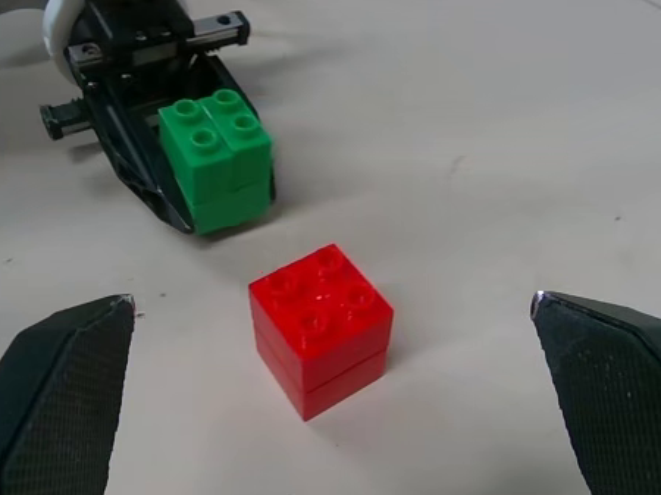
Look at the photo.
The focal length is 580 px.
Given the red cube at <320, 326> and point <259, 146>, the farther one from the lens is point <259, 146>.
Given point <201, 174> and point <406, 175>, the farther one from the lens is point <406, 175>.
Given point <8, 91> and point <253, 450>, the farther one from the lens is point <8, 91>.
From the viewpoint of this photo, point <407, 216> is 228mm away.
